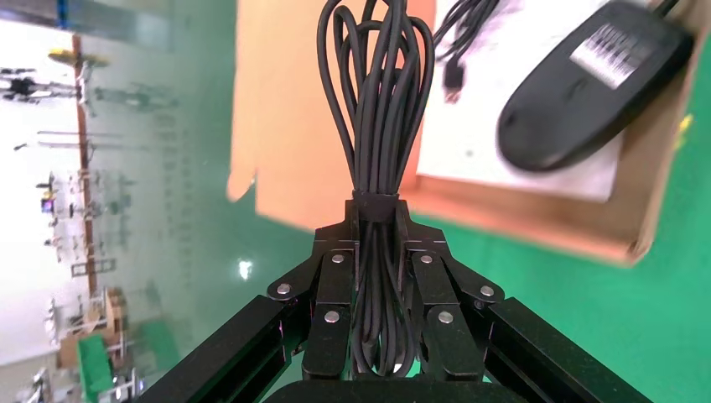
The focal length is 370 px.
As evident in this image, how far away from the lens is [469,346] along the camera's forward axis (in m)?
0.085

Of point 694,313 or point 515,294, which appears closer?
point 694,313

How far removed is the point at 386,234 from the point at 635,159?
154 mm

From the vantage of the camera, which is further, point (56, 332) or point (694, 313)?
point (56, 332)

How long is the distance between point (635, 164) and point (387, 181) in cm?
15.0

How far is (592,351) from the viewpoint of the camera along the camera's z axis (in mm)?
230

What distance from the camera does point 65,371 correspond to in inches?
188.73

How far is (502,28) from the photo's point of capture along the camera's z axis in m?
0.248

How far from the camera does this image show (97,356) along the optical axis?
446.0cm

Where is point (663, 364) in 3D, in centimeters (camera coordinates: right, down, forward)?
(17.3, 9.0, 20.4)

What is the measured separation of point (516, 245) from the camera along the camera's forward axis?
0.854 feet

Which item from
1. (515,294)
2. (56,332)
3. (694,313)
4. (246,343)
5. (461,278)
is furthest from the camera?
(56,332)

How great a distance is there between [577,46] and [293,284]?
0.646 feet

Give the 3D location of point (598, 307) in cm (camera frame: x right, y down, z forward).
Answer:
(15.1, 6.3, 22.5)

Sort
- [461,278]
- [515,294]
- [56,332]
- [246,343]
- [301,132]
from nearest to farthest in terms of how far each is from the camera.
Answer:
[246,343]
[461,278]
[515,294]
[301,132]
[56,332]

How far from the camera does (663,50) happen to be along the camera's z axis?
0.561ft

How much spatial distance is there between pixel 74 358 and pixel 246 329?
6199mm

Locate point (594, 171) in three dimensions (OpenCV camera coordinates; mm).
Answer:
(142, -20, 217)

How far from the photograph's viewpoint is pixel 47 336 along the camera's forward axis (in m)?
5.298

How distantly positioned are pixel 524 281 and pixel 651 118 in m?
0.126

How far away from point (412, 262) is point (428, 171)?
19.3 cm

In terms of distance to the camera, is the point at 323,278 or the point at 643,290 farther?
the point at 643,290

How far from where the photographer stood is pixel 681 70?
17.9 cm
